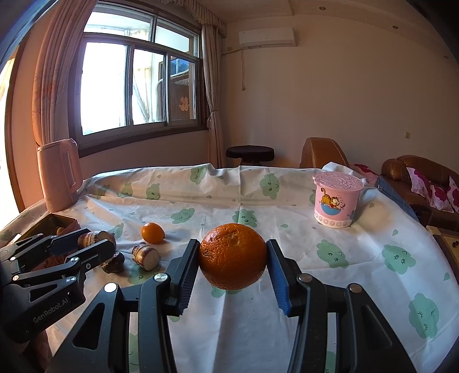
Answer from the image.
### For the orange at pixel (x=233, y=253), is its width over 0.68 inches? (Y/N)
Y

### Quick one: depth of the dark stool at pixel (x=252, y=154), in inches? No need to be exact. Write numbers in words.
seventy-eight inches

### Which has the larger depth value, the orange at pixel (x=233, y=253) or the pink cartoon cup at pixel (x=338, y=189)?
the pink cartoon cup

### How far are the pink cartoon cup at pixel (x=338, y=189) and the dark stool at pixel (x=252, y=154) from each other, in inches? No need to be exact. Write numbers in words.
seventy-one inches

